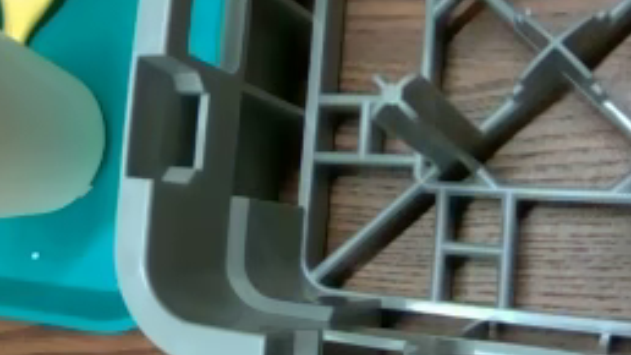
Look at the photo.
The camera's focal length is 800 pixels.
As far as I can tell, the spot at pixel (531, 69) is 22.2 cm from the camera.
Between the spot at pixel (465, 275) and the spot at pixel (539, 187), the distance is 3.4 cm.
In this image, the depth of the spot at pixel (363, 204) is roughly 26.8 cm.
The distance between the camera and the spot at pixel (465, 275) comes out to 25.4 cm.
The straight-line distance between the spot at pixel (546, 219) and the spot at pixel (497, 42) is 5.7 cm.
The estimated depth of the spot at pixel (546, 219) from the camera is 24.9 cm.
The estimated distance from the spot at pixel (253, 184) to the spot at pixel (531, 69) is 8.3 cm.
